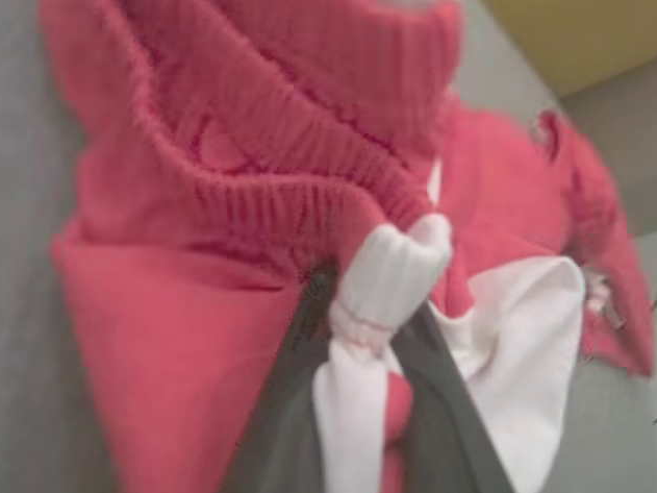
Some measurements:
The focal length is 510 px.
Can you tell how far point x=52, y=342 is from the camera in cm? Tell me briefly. Maybe 12.1 cm.
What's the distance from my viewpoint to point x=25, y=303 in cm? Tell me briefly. Maybe 11.8 cm.
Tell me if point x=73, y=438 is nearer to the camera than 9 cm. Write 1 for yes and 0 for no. 0
